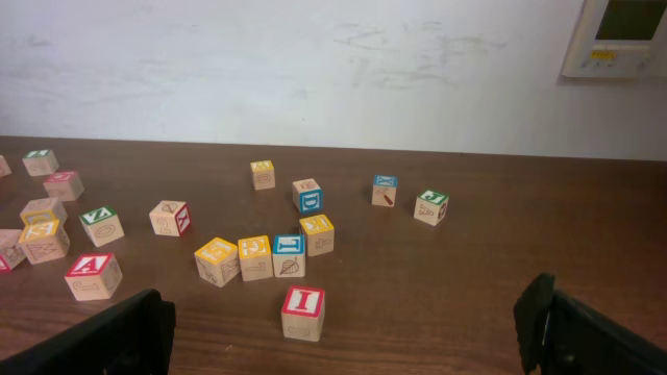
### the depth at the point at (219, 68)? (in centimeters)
Looks like 57.2 centimeters.

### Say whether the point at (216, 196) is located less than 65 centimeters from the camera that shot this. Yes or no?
yes

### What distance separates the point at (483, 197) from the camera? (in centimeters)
Its depth is about 47.9 centimeters.

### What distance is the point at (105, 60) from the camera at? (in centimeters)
Roughly 57.8 centimeters.

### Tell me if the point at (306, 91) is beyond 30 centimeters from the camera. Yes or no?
yes

